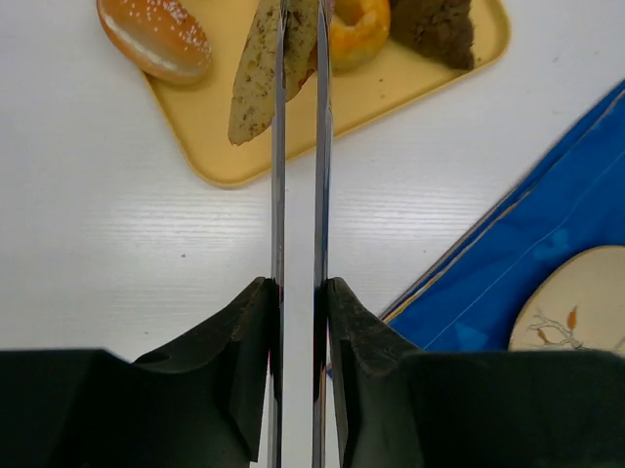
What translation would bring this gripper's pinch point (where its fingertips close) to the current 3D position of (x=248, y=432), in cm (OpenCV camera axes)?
(-1.1, 3.2, -5.5)

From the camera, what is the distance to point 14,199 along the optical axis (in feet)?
0.926

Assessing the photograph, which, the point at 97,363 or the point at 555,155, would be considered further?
the point at 555,155

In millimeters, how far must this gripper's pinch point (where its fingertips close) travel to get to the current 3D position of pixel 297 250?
165

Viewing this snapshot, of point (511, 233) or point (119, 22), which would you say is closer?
point (119, 22)

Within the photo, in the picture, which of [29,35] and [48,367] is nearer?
[48,367]

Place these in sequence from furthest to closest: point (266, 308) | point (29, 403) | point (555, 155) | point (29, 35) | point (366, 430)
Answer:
point (555, 155)
point (29, 35)
point (266, 308)
point (366, 430)
point (29, 403)

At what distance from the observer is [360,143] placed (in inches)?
12.73

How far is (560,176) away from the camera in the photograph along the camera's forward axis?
0.344 meters

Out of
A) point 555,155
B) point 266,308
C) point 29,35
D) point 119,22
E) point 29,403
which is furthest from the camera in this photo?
point 555,155

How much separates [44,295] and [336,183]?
24.1cm

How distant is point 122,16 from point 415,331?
1.047 feet

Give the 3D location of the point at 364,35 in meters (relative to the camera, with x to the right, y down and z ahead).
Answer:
(0.038, -0.155, 0.288)

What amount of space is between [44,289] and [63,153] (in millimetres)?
104

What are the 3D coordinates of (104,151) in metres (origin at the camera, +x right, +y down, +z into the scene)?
(-0.162, -0.068, 0.292)

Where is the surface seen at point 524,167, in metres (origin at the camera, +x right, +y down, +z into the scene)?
(0.191, -0.066, 0.346)

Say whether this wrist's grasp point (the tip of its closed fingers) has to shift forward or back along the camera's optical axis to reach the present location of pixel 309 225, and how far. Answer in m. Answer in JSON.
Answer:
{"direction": "forward", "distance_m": 0.166}

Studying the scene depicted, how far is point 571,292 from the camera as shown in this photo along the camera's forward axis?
0.335 metres

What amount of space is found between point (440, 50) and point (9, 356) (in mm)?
349

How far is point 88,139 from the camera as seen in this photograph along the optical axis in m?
0.291

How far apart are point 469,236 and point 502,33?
0.185 meters

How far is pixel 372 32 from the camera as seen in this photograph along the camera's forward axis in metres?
0.289

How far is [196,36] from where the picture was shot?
0.266m

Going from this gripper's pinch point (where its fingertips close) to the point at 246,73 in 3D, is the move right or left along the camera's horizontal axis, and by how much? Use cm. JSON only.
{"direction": "left", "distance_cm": 2.9}

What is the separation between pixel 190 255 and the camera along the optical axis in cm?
30.1

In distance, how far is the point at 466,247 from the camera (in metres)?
0.329

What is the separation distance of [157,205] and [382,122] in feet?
0.647
